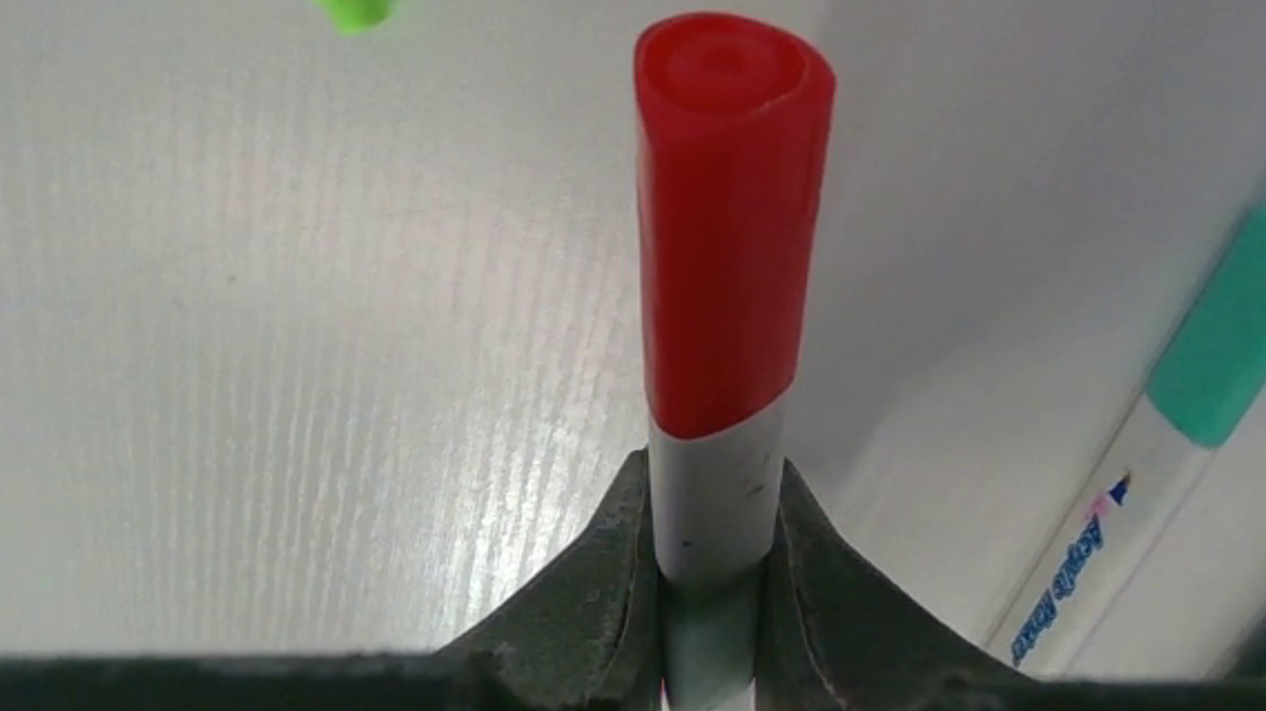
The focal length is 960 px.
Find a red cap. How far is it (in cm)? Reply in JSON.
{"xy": [734, 83], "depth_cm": 7.2}
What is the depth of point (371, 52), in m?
0.13
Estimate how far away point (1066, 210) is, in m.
0.12
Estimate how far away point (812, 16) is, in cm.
11.5
